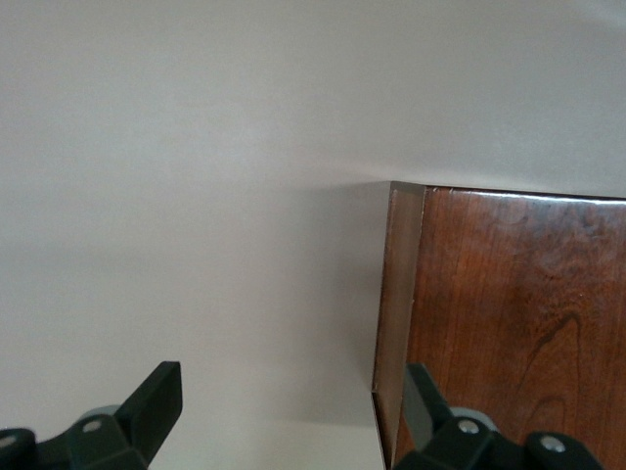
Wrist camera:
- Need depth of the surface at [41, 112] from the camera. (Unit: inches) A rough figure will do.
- Around 22 inches.
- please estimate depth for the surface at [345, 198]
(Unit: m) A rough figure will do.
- Around 0.57 metres.
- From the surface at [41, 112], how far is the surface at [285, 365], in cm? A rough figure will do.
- Around 54 centimetres.
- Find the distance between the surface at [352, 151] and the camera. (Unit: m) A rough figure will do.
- Around 0.56 metres.
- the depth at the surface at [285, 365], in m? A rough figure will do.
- Around 0.62 metres.
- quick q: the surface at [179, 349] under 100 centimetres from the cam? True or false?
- True.
